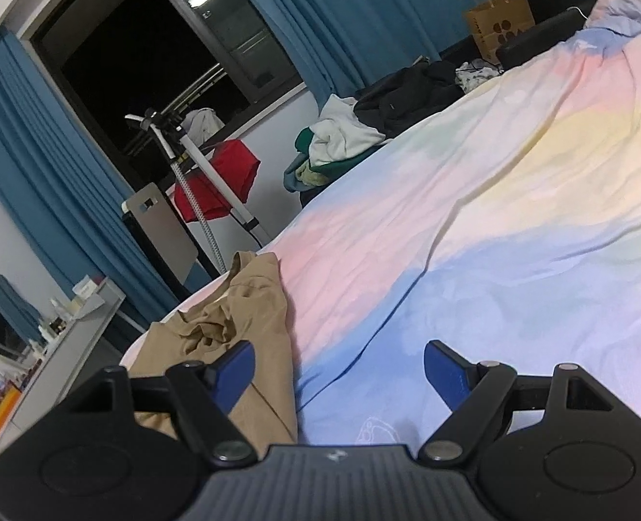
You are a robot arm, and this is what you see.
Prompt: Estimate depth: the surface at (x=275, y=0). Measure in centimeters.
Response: That's 134.3cm.

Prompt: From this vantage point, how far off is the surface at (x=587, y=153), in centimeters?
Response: Depth: 33.1cm.

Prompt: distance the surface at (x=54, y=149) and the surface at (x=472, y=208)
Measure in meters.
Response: Around 2.166m.

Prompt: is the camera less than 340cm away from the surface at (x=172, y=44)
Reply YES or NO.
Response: YES.

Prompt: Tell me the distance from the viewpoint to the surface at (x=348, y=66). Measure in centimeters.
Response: Somewhere near 154.7cm.

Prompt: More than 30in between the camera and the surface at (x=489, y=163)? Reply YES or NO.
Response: NO.

